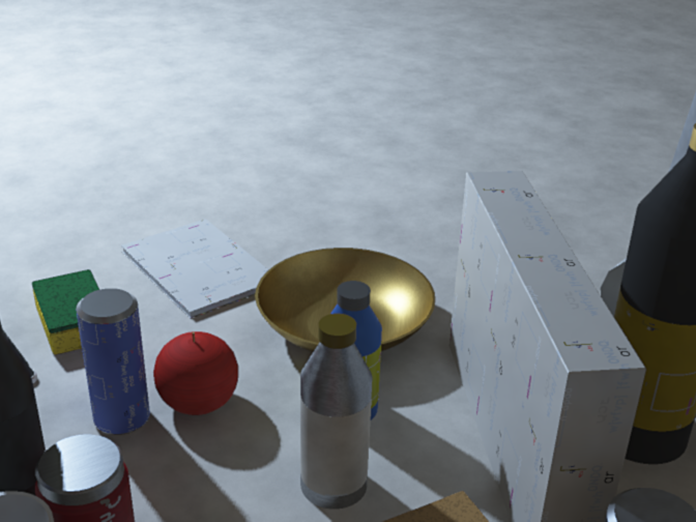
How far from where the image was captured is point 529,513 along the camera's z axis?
0.74 metres

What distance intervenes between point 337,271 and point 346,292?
246mm

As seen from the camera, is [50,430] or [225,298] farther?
[225,298]

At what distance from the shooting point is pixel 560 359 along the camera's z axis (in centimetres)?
65.6

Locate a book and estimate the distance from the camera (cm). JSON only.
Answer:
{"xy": [197, 267], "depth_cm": 111.0}

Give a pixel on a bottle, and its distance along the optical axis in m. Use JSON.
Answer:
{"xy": [335, 417], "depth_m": 0.752}

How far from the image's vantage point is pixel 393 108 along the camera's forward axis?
5.138 feet

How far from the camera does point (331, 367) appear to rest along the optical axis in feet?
2.43

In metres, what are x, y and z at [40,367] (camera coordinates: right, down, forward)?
(-0.314, 0.108, 0.960)

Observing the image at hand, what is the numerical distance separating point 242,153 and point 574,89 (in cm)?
62.4

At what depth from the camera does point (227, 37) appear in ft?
6.08

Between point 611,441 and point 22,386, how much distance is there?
442mm

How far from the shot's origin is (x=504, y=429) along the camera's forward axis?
31.66 inches

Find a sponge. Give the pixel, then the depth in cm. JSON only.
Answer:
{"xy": [62, 308], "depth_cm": 99.1}

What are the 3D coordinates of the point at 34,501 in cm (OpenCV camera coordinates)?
(-22.1, 17.0, 66.2)

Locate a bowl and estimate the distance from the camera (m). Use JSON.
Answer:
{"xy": [317, 282], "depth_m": 1.079}

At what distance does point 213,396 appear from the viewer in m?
0.87

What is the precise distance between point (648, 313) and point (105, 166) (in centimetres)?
84.6

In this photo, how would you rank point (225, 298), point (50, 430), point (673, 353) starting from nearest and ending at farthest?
point (673, 353)
point (50, 430)
point (225, 298)

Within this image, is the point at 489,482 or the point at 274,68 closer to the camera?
the point at 489,482

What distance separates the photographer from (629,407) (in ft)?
2.18
